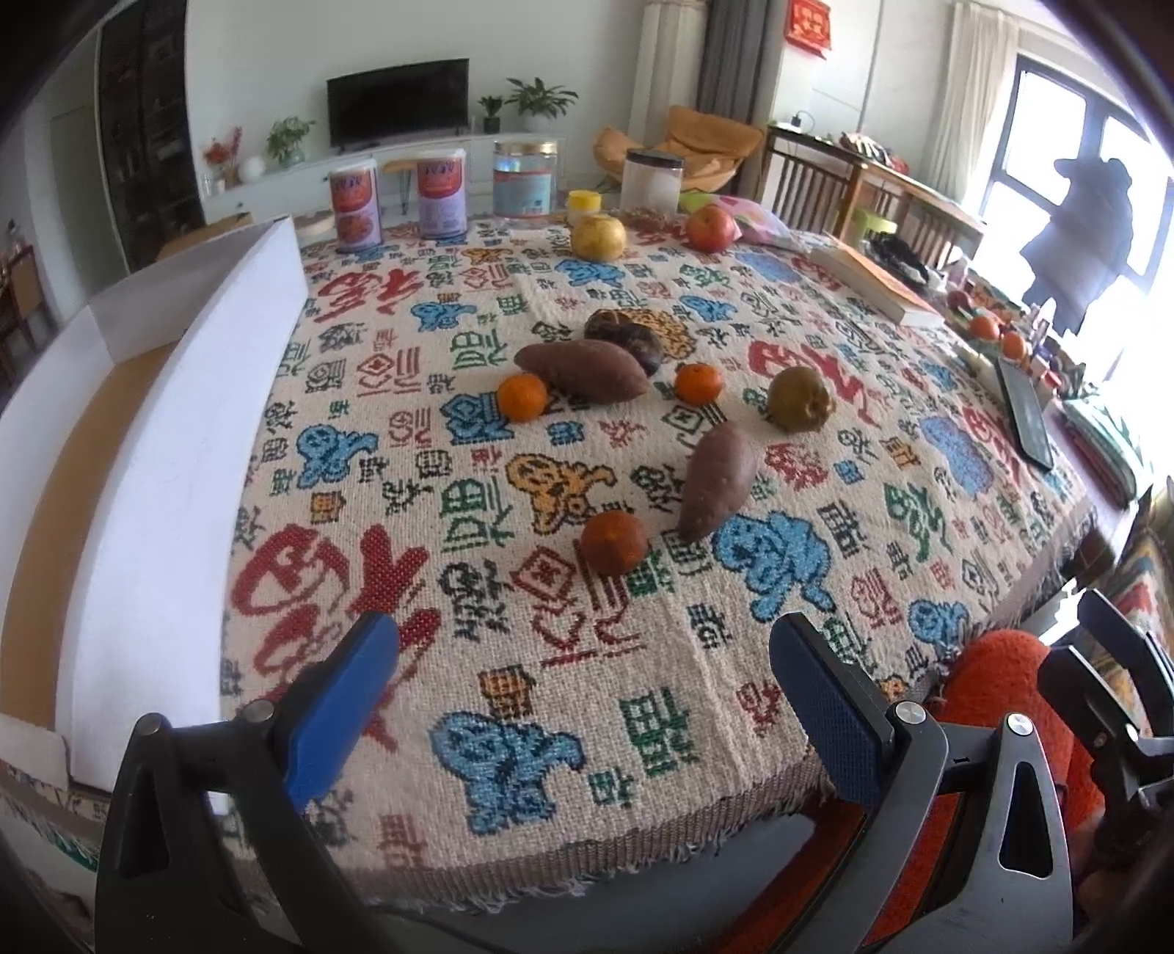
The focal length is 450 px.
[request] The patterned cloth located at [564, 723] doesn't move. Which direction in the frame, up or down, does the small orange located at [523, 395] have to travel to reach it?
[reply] Down
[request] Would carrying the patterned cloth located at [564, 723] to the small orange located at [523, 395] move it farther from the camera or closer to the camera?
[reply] Farther
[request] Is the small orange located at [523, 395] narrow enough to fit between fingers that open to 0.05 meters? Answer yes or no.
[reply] Yes
